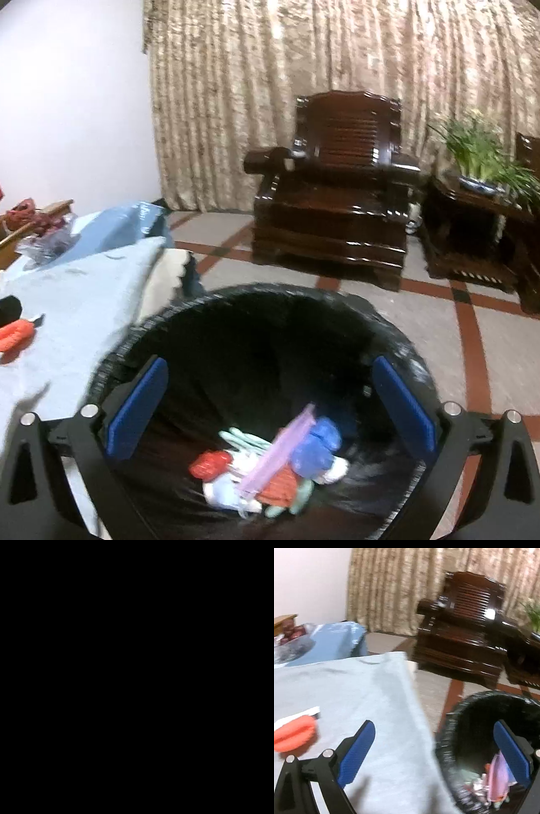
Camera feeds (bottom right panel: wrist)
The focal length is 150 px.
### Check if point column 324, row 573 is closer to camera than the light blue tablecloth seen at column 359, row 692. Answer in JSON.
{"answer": false}

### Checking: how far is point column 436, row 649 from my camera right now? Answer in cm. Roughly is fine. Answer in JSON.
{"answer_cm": 125}

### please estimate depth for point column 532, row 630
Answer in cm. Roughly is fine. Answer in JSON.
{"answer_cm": 112}

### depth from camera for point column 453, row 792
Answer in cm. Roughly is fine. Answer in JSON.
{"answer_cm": 16}

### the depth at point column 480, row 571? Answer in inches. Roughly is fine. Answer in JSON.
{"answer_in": 52}

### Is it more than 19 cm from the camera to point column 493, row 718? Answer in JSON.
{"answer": true}

